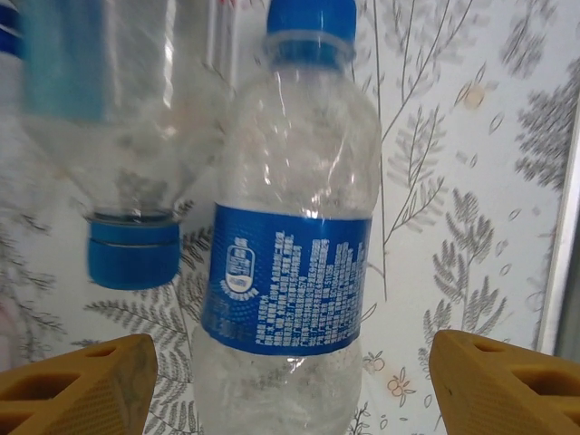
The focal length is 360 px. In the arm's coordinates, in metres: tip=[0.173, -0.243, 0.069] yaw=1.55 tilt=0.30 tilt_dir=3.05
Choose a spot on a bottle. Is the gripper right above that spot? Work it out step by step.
Bottle: pixel (276, 357)
Going straight down, the gripper lands at: (292, 333)
Offset right in the picture ≈ -0.005 m
Offset up in the picture ≈ -0.007 m
Picture right, in the arm's axes = (cos(yaw), sin(yaw)) = (cos(1.55), sin(1.55)) = (0.021, 1.000)
Picture up, in the arm's axes = (-sin(yaw), cos(yaw)) = (-1.000, 0.021)
Move = offset right × picture right + offset up × picture up = -0.005 × (0.021, 1.000) + (-0.007) × (-1.000, 0.021) = (0.007, -0.005) m
Goal = tip + move = (0.173, -0.243) + (0.007, -0.005) = (0.180, -0.248) m
Length of the move = √(0.007² + (-0.005)²) = 0.009 m
Lined up (within 0.02 m)? 0.009 < 0.02, so yes
